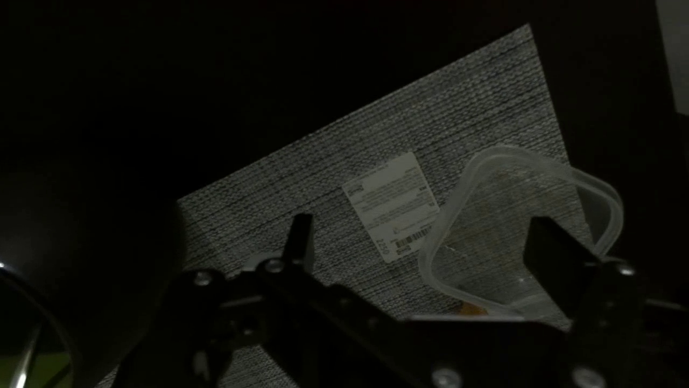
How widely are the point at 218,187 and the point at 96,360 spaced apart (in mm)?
105

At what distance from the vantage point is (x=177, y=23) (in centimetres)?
19.3

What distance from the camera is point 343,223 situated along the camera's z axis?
0.238m

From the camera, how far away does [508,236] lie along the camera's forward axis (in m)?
0.241

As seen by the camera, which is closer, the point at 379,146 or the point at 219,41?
the point at 219,41

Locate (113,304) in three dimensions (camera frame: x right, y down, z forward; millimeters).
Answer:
(-90, 42, 152)

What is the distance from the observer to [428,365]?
0.238ft

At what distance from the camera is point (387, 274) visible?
25.3 cm

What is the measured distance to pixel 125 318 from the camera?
0.159m

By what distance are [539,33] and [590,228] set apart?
121mm

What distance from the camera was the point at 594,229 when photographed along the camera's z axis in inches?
9.40

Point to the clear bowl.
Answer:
(506, 237)

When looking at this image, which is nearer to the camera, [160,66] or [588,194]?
[160,66]

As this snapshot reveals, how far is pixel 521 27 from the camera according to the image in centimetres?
19.4

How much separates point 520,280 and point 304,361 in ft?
0.648

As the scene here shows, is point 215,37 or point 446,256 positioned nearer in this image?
point 215,37

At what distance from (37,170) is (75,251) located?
40 millimetres

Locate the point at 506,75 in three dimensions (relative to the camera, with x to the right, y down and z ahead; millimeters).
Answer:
(82, -62, 203)
